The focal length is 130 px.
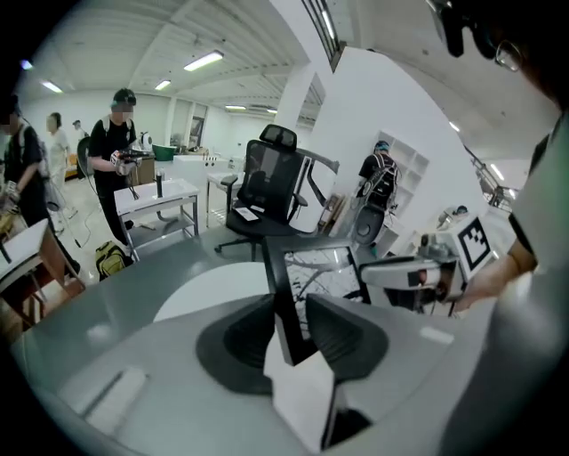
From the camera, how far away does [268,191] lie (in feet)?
4.18

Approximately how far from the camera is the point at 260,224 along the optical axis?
1.02 metres

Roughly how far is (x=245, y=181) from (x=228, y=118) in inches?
247.14

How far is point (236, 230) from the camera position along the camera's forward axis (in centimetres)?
91.2

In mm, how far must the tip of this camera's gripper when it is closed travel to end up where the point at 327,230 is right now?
2212

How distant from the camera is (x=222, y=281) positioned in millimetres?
329

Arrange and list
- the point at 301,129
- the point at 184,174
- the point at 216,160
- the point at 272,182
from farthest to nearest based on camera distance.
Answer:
the point at 301,129, the point at 216,160, the point at 184,174, the point at 272,182

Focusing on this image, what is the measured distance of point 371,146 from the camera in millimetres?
1842

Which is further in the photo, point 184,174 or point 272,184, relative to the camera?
point 184,174

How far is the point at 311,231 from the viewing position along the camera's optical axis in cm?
159.4

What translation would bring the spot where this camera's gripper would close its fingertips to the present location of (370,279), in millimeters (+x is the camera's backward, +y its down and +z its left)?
(-41, 16, -100)

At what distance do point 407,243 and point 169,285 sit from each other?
3.30 meters

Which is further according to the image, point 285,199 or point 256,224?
point 285,199

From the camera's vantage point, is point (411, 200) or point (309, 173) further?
point (411, 200)

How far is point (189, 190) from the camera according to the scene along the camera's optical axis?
3.425 feet

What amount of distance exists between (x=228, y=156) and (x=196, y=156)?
284.1 cm

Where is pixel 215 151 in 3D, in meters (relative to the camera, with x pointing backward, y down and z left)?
(-5.517, -3.584, 3.458)

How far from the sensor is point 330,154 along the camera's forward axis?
2.20 m

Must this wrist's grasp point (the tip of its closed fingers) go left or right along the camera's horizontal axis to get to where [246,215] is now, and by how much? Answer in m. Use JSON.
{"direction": "left", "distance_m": 0.323}

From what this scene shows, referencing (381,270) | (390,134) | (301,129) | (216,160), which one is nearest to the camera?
(381,270)

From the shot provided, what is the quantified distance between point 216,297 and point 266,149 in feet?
4.03

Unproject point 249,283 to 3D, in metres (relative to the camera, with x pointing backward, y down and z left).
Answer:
(-0.352, 0.163, 0.107)

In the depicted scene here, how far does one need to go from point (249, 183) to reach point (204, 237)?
0.76 meters

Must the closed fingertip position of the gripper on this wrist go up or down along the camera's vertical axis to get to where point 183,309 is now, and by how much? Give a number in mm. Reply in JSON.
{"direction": "down", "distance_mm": 139}

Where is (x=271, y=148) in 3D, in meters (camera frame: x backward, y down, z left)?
(-1.138, -0.725, 0.146)

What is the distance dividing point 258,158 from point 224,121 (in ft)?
20.43

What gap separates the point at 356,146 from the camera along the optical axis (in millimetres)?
1950
